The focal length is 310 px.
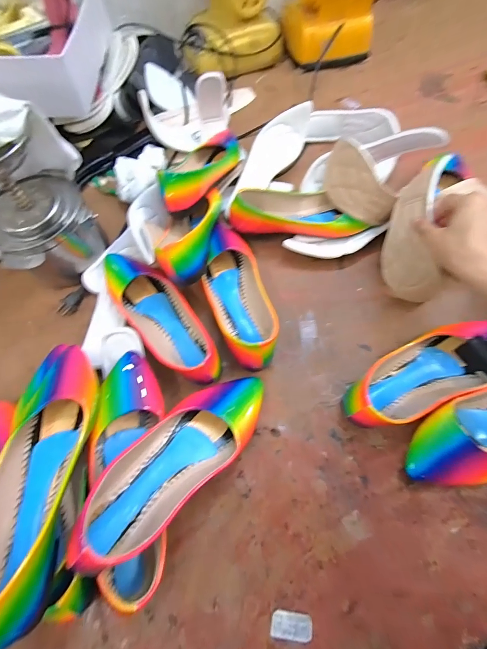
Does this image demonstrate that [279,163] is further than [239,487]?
Yes

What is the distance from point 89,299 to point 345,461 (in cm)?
42.8

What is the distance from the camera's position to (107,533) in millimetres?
315

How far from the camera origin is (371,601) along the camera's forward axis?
352 millimetres

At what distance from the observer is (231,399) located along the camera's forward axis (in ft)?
1.323

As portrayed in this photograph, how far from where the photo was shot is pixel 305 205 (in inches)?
20.06

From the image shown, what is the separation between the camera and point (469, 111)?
65.2cm

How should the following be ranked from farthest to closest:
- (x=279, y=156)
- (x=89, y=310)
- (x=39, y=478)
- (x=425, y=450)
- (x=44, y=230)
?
1. (x=279, y=156)
2. (x=89, y=310)
3. (x=44, y=230)
4. (x=425, y=450)
5. (x=39, y=478)

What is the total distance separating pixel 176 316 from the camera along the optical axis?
1.537 feet

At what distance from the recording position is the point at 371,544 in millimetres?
367

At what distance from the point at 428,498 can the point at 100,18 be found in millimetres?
961

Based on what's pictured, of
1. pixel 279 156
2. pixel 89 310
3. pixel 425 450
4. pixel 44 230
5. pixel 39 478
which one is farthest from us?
pixel 279 156

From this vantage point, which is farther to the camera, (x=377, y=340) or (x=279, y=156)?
(x=279, y=156)

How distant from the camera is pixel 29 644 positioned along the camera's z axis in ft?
1.184

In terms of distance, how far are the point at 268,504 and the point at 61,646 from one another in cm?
25.4

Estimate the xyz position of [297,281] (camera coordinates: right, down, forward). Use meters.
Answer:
(0.082, -0.071, 0.481)

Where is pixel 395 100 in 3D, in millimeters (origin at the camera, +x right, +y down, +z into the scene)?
(321, -479, 626)

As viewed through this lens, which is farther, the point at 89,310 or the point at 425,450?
the point at 89,310

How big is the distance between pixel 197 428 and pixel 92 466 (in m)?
0.118

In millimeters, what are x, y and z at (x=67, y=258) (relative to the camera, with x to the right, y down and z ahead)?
(-260, -102, 452)

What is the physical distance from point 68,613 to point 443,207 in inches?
22.65

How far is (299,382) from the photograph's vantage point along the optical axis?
1.421ft

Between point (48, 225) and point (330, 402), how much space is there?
1.483ft
